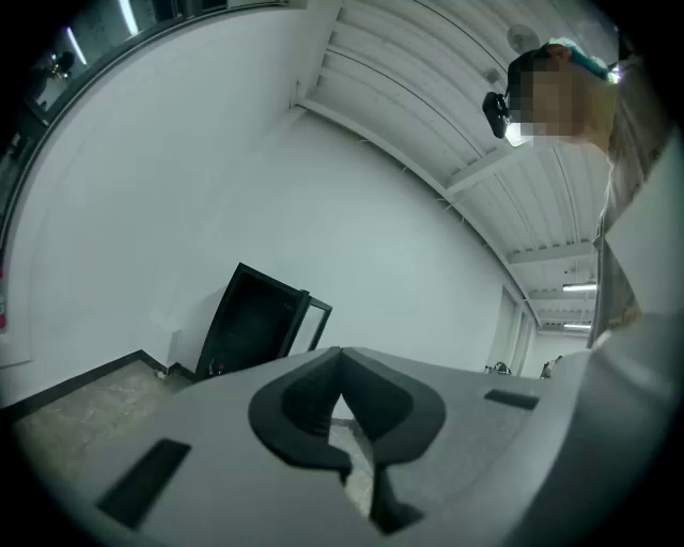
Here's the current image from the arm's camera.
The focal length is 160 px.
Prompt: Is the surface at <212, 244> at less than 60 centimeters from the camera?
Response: no

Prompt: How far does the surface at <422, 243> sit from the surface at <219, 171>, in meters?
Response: around 1.995 meters

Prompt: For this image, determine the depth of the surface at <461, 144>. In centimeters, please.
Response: around 115.7 centimeters

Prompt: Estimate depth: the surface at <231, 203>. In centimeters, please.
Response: around 102.5 centimeters

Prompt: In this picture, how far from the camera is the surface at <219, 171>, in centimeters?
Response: around 99.8 centimeters

